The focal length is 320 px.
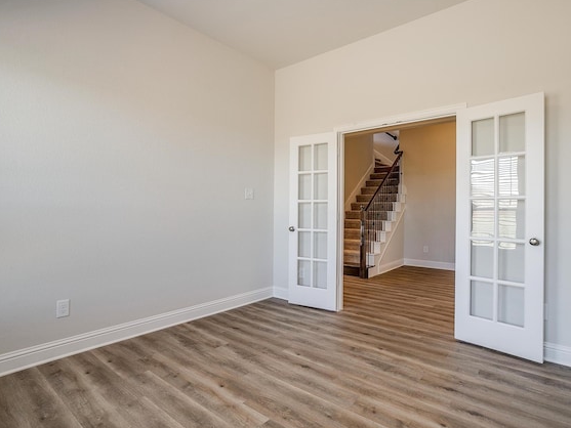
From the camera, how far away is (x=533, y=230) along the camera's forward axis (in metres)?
2.50

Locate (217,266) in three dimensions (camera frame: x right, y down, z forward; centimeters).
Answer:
(-78, 60, 362)

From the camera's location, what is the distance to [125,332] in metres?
2.82

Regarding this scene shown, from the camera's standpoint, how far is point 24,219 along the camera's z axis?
2247 millimetres

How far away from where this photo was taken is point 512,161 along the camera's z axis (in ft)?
8.59

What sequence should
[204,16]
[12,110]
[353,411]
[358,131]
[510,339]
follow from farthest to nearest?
[358,131] > [204,16] > [510,339] > [12,110] > [353,411]

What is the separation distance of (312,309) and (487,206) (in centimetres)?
210

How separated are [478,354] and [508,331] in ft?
1.01

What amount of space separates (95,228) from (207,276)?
1.28 metres

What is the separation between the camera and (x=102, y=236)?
2.66m

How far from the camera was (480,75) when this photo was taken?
112 inches

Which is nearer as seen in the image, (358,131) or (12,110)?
(12,110)

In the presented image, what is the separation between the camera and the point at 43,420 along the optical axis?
1706 millimetres

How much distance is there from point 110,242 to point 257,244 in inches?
71.7

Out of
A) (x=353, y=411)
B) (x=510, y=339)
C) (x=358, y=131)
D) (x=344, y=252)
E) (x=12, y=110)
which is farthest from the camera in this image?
(x=344, y=252)

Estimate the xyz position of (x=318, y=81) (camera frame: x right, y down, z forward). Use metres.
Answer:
(0.40, -1.63, 3.93)

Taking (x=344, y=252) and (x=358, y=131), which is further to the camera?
(x=344, y=252)

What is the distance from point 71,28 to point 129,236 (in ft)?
5.68

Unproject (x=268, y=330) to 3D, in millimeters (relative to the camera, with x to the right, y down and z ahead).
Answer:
(-174, 1125, 3082)

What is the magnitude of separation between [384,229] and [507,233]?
11.8 feet

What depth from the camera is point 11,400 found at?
1871mm

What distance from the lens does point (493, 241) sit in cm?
272

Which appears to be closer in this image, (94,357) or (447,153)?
(94,357)
